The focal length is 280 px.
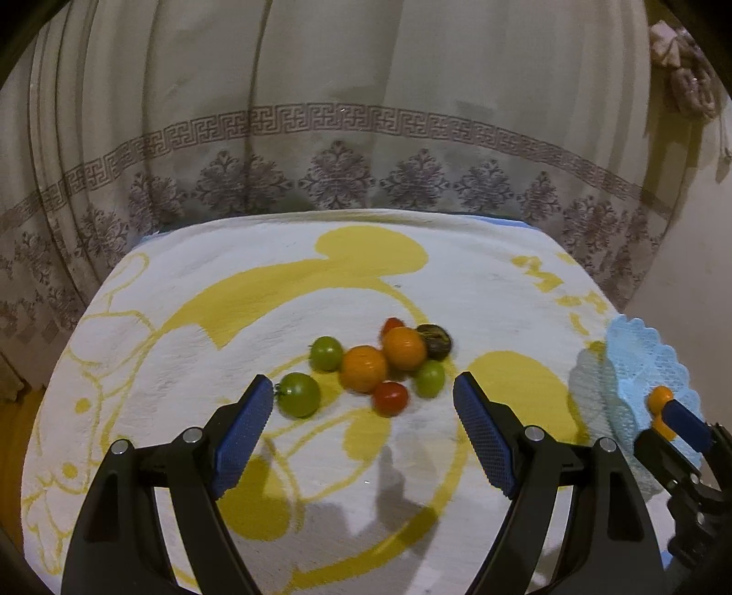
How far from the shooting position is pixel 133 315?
0.252 metres

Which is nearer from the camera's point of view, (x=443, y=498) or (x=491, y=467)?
(x=491, y=467)

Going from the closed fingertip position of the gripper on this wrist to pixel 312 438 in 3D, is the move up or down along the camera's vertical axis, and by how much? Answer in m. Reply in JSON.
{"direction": "down", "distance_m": 0.070}

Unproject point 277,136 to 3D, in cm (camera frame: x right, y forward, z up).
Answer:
(-13.7, 37.8, 26.4)

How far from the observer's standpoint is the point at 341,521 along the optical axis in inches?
5.92

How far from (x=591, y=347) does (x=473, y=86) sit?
465mm

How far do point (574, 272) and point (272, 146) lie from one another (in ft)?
1.798

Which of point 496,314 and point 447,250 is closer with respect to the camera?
point 496,314

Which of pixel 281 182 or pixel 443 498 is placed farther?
pixel 281 182

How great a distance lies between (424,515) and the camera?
0.155m

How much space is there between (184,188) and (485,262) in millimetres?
533

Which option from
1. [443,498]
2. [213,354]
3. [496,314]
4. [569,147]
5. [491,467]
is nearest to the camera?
[491,467]

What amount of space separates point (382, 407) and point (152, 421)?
0.200 m

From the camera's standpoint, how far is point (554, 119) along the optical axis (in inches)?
15.68

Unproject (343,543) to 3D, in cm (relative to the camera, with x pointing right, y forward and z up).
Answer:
(-1.3, 13.8, -16.3)

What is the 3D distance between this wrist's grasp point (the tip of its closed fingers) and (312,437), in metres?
0.103

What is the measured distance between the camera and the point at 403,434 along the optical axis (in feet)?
0.671

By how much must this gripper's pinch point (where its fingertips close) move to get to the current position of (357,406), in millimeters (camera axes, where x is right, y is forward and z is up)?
(-5, 90, -51)

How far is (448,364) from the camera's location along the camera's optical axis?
0.256m

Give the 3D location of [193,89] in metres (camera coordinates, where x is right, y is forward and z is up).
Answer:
(-0.275, 0.295, 0.345)

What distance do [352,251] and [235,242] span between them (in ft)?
0.554

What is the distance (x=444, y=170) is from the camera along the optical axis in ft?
1.598

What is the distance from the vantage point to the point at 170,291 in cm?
28.5

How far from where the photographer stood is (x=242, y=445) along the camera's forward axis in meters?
0.080

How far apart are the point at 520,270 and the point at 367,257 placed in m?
0.224

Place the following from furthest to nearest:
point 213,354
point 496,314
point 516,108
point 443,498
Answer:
point 516,108
point 496,314
point 213,354
point 443,498

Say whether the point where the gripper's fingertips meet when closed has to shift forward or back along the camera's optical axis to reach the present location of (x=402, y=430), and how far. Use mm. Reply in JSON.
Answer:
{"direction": "forward", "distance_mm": 76}
